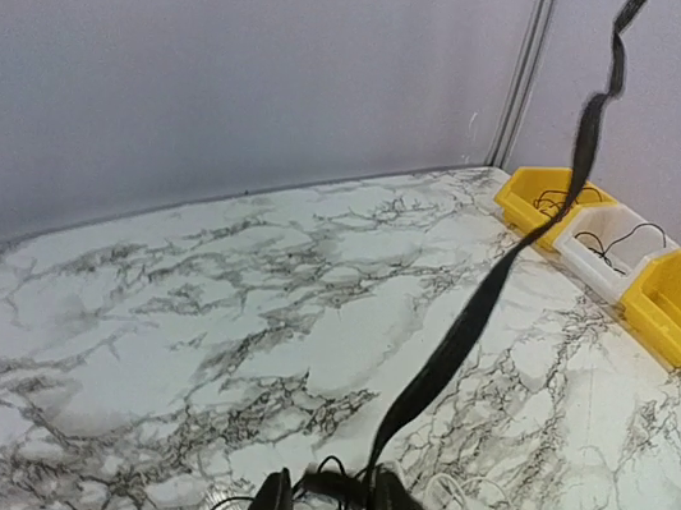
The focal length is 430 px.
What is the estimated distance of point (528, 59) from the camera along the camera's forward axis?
72.9 centimetres

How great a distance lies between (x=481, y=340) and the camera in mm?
391

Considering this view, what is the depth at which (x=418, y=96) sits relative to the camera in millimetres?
649

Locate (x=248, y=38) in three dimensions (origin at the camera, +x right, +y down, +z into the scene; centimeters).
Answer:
(-10.5, -25.1, 45.2)

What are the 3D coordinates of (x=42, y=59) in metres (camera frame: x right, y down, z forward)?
(-0.297, -0.199, 0.332)

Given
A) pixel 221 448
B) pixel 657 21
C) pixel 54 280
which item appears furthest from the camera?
pixel 657 21

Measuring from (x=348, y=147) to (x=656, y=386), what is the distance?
0.519 m

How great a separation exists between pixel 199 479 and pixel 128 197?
0.362m

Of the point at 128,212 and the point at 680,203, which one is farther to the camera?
the point at 680,203

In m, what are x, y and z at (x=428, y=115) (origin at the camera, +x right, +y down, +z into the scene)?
(0.147, -0.232, 0.685)

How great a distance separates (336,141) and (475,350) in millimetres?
367

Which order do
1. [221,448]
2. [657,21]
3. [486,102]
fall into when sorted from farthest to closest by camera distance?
[486,102] → [657,21] → [221,448]

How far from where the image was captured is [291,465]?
0.853 feet

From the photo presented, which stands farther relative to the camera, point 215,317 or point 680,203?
point 680,203

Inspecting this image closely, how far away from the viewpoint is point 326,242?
1.588 ft

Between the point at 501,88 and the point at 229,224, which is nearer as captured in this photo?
the point at 229,224

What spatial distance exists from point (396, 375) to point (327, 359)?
0.190ft

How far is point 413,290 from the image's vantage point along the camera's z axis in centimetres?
43.7

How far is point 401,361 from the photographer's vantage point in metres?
0.355

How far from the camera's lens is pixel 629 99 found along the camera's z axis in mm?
603

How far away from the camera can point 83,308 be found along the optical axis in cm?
33.4

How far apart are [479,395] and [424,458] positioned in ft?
0.274

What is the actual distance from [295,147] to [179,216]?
0.192 m
